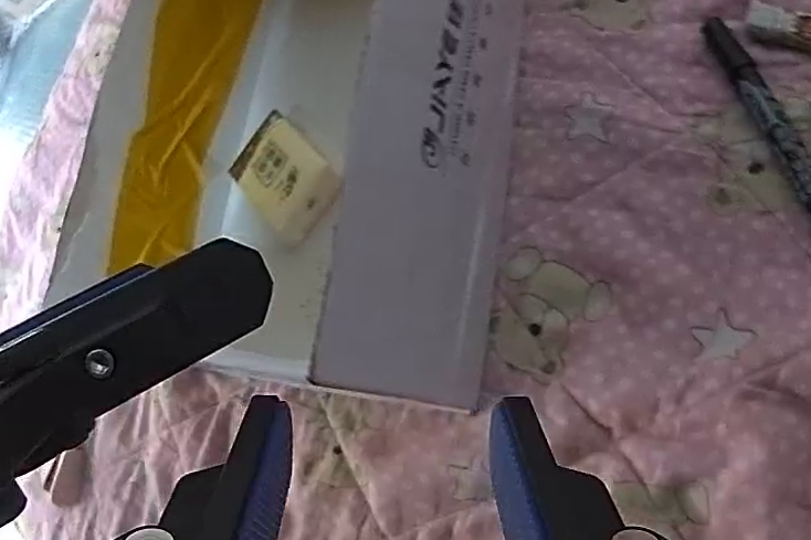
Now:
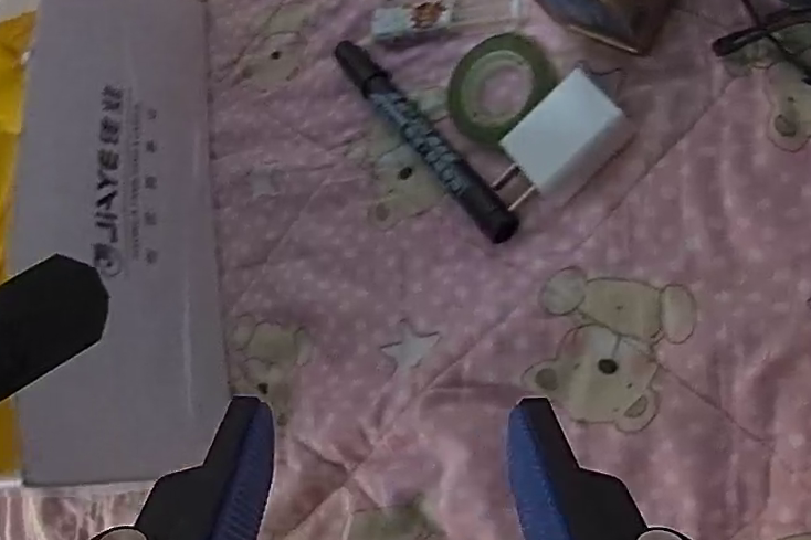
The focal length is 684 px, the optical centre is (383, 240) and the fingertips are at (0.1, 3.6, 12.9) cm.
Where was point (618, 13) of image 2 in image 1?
out of view
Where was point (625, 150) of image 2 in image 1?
out of view
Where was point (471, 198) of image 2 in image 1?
out of view
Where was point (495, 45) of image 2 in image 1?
out of view
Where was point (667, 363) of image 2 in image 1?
out of view
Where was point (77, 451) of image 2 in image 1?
[365, 353]
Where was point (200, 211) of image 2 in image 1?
[504, 125]
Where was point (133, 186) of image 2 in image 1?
[463, 78]
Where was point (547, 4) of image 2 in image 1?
out of view
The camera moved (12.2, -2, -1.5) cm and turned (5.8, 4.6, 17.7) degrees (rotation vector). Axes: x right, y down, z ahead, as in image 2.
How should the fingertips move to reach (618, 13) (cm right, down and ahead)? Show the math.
In image 1: out of view, so can't triangulate
Depth ≈ 21.9 cm
Right of the camera ≈ 8.2 cm
Down from the camera ≈ -7.9 cm
Offset = (right, down, depth) - fingertips = (8.2, -7.9, 21.9) - (0.1, 3.6, 12.9) = (8.1, -11.5, 9.0) cm
Between the fingers? no
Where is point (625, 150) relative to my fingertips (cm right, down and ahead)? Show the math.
In image 1: out of view, so can't triangulate
Depth ≈ 24.2 cm
Right of the camera ≈ 9.0 cm
Down from the camera ≈ -3.3 cm
Offset = (right, down, depth) - fingertips = (9.0, -3.3, 24.2) - (0.1, 3.6, 12.9) = (8.9, -6.9, 11.3) cm
Between the fingers? no
